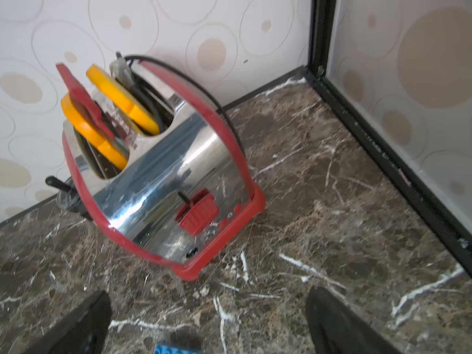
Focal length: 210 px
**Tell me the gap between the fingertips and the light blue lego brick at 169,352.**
Close to 25.2 cm.

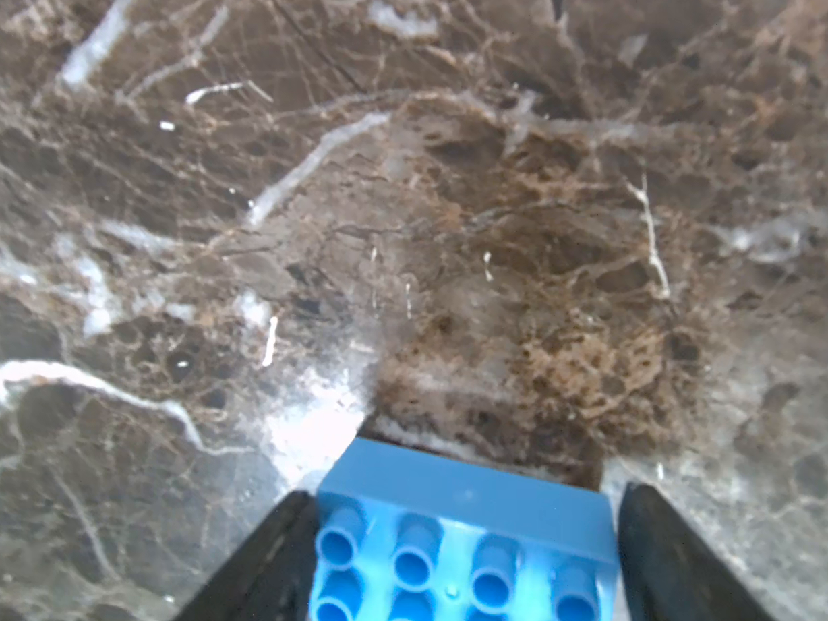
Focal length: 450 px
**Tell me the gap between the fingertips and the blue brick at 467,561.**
Close to 0.8 cm.

